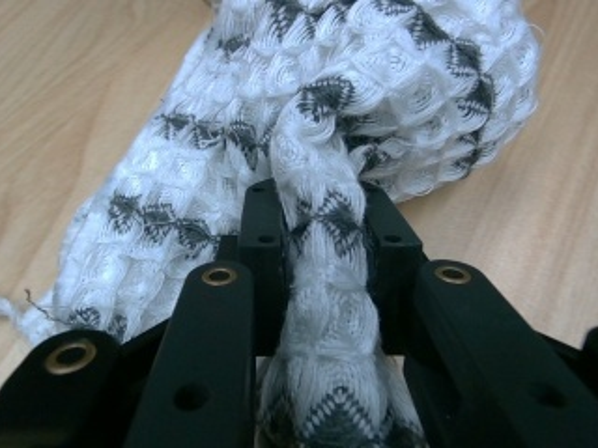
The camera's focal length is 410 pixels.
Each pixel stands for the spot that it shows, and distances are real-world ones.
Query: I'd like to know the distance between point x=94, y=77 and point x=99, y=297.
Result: ~11.6 centimeters
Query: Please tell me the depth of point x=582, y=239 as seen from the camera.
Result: ~12.7 centimeters
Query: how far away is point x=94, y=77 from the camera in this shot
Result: ~16.0 centimeters
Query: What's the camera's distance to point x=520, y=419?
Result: ~4.6 centimeters
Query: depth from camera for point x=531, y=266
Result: ~12.3 centimeters
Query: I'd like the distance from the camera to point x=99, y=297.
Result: ~8.3 centimeters
